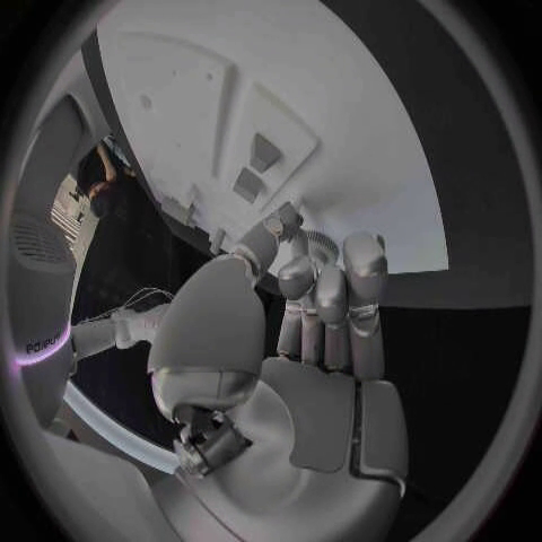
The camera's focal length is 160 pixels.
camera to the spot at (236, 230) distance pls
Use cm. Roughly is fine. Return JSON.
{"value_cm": 27}

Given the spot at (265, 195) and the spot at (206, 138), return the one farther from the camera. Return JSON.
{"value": "spot at (265, 195)"}

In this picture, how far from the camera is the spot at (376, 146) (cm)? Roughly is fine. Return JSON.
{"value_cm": 7}

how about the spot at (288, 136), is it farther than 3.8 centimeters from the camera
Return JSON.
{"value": true}

